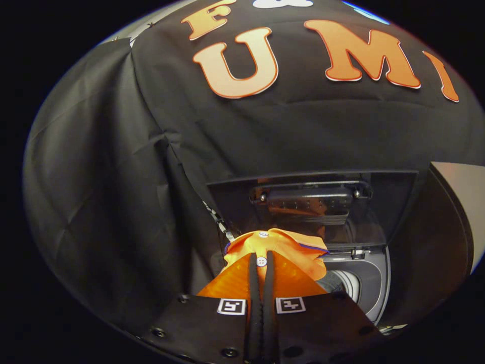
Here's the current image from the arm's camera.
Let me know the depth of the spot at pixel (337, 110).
42.3 cm, roughly.
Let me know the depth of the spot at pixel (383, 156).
43.1 cm, roughly.
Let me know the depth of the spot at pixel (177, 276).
66.5 cm, roughly.
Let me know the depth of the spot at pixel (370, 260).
23.6 cm, roughly.
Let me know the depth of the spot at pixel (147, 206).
62.5 cm, roughly.
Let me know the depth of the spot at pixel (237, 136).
64.2 cm, roughly.
